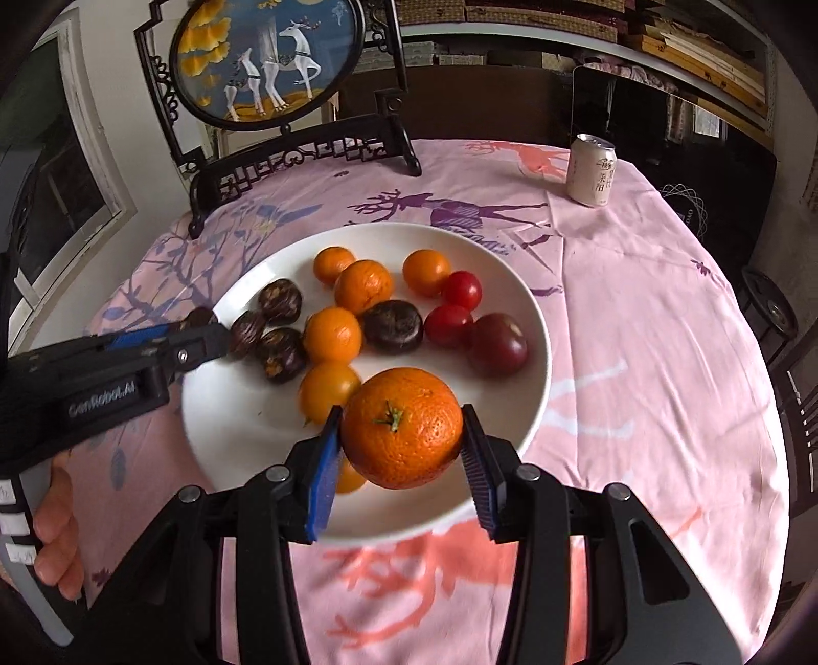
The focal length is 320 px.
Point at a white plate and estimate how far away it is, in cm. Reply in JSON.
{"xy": [243, 423], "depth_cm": 19.1}
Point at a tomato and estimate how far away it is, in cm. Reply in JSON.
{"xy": [461, 289], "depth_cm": 21.6}
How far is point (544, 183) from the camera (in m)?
0.382
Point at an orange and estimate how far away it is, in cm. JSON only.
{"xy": [402, 423], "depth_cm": 9.6}
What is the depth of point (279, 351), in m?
0.202
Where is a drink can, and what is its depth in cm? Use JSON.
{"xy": [592, 164], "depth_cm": 29.6}
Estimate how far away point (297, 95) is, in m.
0.358
